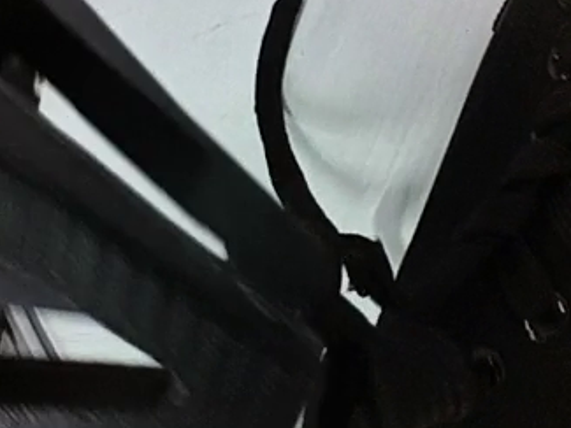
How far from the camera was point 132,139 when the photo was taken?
0.304ft

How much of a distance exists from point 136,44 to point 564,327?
0.275 metres

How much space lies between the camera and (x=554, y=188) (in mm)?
105

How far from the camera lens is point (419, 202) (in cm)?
18.5

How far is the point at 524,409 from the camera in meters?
0.105

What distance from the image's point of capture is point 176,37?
0.288 metres

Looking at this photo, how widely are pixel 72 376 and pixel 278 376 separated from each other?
0.081ft

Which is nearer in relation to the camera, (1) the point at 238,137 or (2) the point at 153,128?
(2) the point at 153,128

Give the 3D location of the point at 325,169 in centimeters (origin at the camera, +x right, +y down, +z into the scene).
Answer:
(1.4, -1.6, 21.3)

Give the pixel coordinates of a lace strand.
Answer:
(274,111)

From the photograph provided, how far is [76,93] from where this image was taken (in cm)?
9.1

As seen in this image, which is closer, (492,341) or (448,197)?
(492,341)

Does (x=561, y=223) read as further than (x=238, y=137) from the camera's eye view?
No

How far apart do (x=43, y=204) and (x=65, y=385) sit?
0.025m

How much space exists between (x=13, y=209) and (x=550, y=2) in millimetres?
119

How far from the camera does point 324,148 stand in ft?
0.705

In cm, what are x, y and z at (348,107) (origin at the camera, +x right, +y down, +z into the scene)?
(2.2, -3.7, 20.8)

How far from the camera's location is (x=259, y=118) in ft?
0.757
